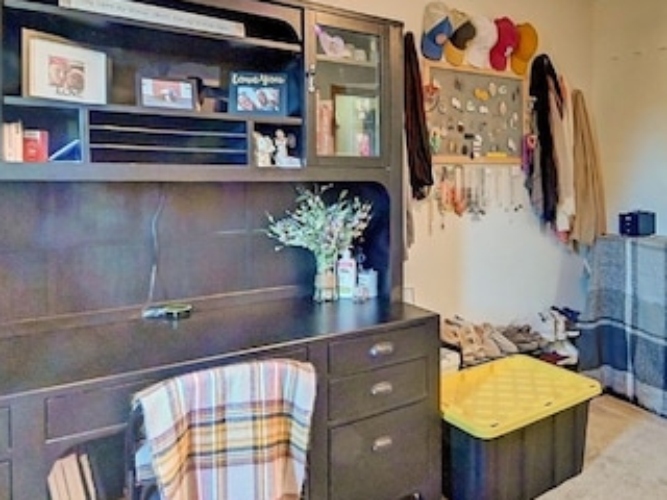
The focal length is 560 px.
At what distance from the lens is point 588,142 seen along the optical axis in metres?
3.31

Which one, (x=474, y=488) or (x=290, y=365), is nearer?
(x=290, y=365)

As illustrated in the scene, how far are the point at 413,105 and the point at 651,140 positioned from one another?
1.56m

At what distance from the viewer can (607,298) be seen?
3.14 meters

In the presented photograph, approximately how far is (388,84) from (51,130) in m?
1.18

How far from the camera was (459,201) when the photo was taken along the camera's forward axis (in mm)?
2972

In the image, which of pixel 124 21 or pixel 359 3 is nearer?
pixel 124 21

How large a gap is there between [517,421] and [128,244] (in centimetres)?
157

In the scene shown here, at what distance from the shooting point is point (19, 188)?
1.99m

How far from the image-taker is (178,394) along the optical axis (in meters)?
1.44

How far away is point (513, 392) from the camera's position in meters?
2.33

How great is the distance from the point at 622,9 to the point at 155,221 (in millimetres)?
2972

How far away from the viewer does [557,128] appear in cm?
315

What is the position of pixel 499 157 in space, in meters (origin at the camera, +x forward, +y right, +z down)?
(3.07, 0.95, -0.53)

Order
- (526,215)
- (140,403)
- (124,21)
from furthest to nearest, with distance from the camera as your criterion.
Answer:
(526,215) > (124,21) > (140,403)

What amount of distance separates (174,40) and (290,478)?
5.02 ft

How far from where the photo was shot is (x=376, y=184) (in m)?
2.33

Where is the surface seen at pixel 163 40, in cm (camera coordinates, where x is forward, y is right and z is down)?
(210, -57, -74)

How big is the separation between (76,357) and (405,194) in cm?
162

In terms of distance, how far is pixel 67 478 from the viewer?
1.78 meters

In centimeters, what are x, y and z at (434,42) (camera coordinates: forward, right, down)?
(278, 52, -105)

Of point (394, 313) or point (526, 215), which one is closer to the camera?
point (394, 313)

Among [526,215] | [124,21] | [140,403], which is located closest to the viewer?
[140,403]
